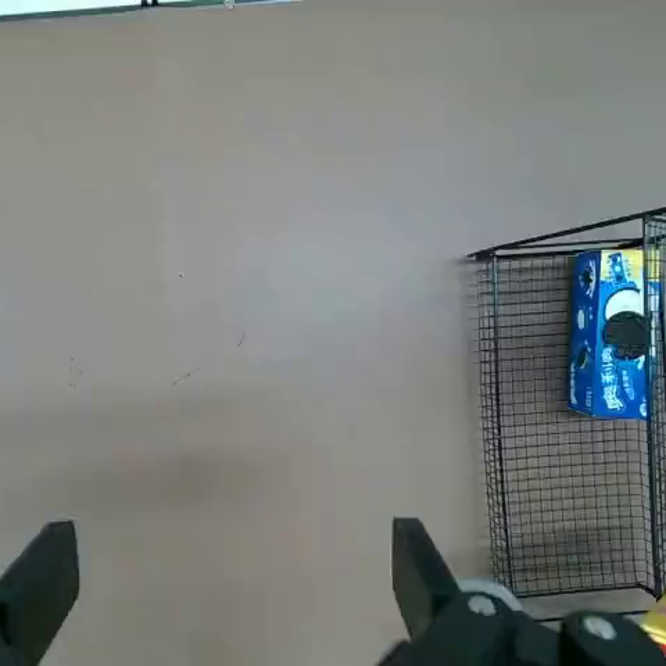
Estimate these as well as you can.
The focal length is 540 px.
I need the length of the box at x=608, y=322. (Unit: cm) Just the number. 17
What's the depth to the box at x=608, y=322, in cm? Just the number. 55
